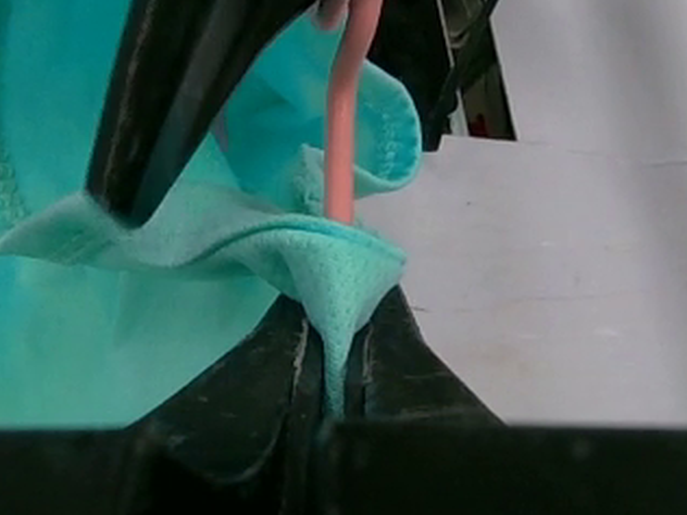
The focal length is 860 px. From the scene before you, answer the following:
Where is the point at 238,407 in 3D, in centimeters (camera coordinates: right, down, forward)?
(-1.1, 1.5, 8.9)

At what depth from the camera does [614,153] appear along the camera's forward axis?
519 millimetres

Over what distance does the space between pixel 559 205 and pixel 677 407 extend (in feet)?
0.42

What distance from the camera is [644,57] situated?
1.836 ft

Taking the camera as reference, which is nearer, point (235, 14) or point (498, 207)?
point (235, 14)

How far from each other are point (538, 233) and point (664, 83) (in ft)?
0.57

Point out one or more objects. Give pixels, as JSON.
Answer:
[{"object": "wire", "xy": [338, 131]}]

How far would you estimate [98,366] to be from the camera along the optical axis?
320mm

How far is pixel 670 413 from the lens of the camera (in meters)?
0.47

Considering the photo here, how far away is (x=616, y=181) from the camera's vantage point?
0.51 meters

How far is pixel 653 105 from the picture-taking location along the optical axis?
549 millimetres

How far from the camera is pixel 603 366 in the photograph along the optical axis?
18.07 inches

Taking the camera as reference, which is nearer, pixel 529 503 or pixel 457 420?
pixel 529 503

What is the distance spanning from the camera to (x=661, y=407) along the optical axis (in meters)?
0.47

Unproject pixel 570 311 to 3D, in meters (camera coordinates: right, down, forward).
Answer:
(0.123, 0.029, 0.461)

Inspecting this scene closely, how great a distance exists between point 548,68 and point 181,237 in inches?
16.67

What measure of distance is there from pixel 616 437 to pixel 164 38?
0.222ft

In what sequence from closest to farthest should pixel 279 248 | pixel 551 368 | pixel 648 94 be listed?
1. pixel 279 248
2. pixel 551 368
3. pixel 648 94
